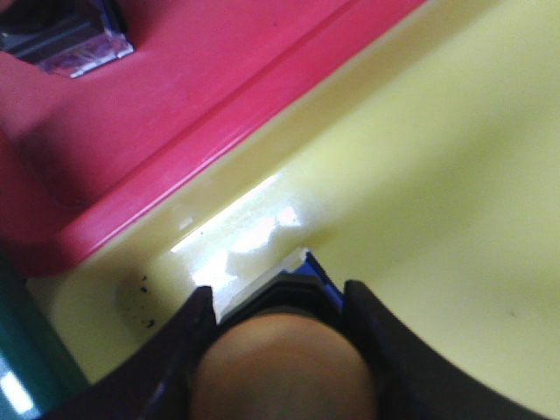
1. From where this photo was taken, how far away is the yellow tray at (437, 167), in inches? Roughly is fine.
7
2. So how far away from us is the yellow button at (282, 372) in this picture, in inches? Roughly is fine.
3
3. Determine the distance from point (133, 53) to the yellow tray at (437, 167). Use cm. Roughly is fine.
14
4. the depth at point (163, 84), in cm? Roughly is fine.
19
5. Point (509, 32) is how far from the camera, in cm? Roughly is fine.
17
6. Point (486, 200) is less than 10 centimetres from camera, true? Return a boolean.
False
